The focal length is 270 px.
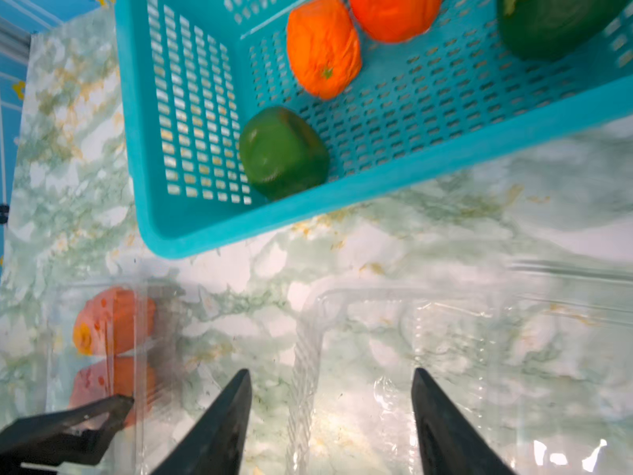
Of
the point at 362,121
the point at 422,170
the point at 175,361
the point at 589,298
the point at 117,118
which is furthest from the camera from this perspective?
the point at 117,118

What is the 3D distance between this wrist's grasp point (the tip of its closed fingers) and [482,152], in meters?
0.110

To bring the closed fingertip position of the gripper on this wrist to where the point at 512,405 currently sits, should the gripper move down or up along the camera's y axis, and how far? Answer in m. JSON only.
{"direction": "down", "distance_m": 0.063}

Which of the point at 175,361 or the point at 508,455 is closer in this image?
the point at 508,455

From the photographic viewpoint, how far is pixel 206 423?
0.070 metres

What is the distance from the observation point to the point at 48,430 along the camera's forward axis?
19.8cm

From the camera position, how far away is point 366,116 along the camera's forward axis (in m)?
0.237

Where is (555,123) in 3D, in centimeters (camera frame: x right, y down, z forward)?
(9.7, -4.3, 10.4)

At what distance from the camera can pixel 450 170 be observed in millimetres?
119

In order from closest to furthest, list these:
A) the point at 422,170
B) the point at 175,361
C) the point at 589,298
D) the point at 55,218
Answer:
the point at 422,170
the point at 589,298
the point at 175,361
the point at 55,218

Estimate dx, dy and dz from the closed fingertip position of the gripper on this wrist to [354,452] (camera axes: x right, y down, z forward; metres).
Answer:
(0.029, 0.118, 0.128)

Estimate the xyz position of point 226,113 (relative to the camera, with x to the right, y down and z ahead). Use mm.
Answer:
(-87, -114, 259)

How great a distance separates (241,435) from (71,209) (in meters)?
0.453

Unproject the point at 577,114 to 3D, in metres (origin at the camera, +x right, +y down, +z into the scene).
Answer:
(0.104, -0.046, 0.102)

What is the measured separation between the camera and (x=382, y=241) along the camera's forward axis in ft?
0.749

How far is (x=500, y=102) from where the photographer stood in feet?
0.657

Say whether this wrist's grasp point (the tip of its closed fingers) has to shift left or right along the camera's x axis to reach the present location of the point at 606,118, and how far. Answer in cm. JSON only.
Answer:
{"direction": "right", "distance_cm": 11.0}

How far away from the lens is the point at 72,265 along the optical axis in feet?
1.241

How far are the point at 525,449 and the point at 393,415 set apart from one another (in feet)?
0.291

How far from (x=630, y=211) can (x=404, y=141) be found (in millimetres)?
157

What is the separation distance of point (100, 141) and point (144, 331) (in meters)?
0.264

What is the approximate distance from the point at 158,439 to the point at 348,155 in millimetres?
348

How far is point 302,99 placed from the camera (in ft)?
0.854

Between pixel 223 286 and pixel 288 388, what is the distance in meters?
0.115

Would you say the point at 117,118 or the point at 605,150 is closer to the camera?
the point at 605,150

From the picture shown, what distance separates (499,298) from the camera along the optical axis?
195 millimetres

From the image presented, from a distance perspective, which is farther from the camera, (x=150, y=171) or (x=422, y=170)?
(x=150, y=171)
